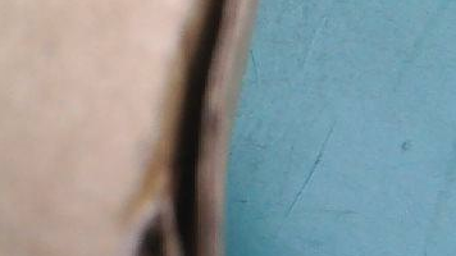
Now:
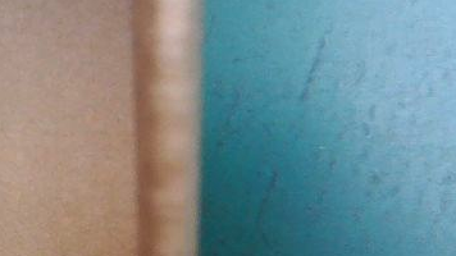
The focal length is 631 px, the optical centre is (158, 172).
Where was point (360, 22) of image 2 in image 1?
out of view
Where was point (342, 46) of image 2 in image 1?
out of view
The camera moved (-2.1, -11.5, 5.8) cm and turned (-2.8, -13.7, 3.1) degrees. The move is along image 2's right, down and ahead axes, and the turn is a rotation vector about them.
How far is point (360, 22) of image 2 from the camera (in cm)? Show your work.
Same point in image 1: out of view, so can't triangulate
Estimated depth ≈ 24.3 cm
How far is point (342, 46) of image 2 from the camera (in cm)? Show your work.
Same point in image 1: out of view, so can't triangulate
Estimated depth ≈ 24.4 cm
